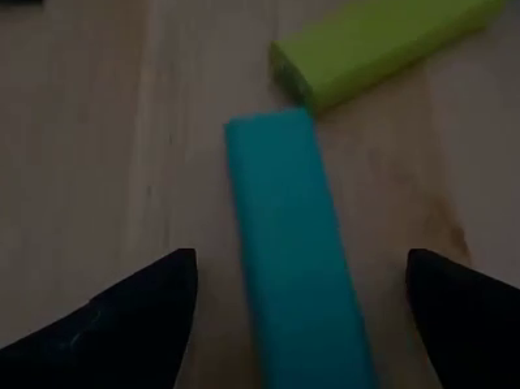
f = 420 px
How far away along the pointing direction is the yellow-green block located at (390,30) from the gripper fingertips? Reply in plain English.
Answer: Counting only the direction the gripper points, the yellow-green block located at (390,30) is ahead of the jaw tips by 1.6 inches.
left or right of the gripper, the yellow-green block located at (390,30)? Reply in plain English.
Answer: The yellow-green block located at (390,30) lies to the gripper's right.
How far do I need to slide sideways to line up with the cyan block located at (299,263)? Reply in plain English.
Answer: Compared with the fingertips, the cyan block located at (299,263) sits off to the side by 0.1 inches to the left.
